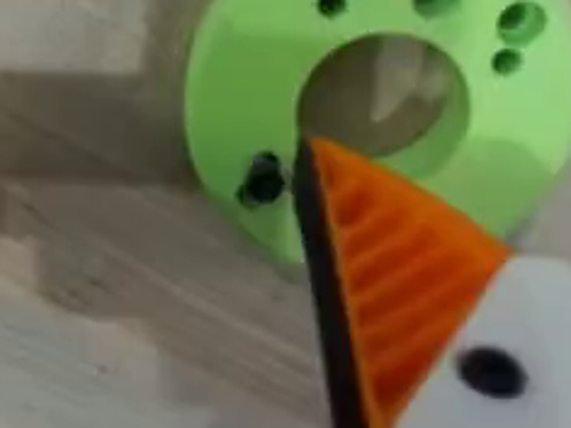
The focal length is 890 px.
Work out how far pixel 443,10 is from the round lime-green disc at 385,83.
[A] 3 cm
[B] 6 cm
[A] 3 cm
Measure pixel 287,339 to pixel 32,134, straight line.
[A] 9 cm
[B] 5 cm
[C] 29 cm
[D] 16 cm
[A] 9 cm
The round lime-green disc at 385,83 closer than 55 cm to the lens?
[A] Yes
[B] No
[A] Yes
Pixel 501,212 to pixel 363,130, how far?
[A] 7 cm
[B] 2 cm
[C] 4 cm
[C] 4 cm
depth of pixel 443,10
[A] 20 cm
[B] 32 cm
[A] 20 cm
If I'm looking through this camera, how far away is pixel 363,130?
[A] 37 cm
[B] 98 cm
[C] 23 cm
[D] 60 cm
[C] 23 cm
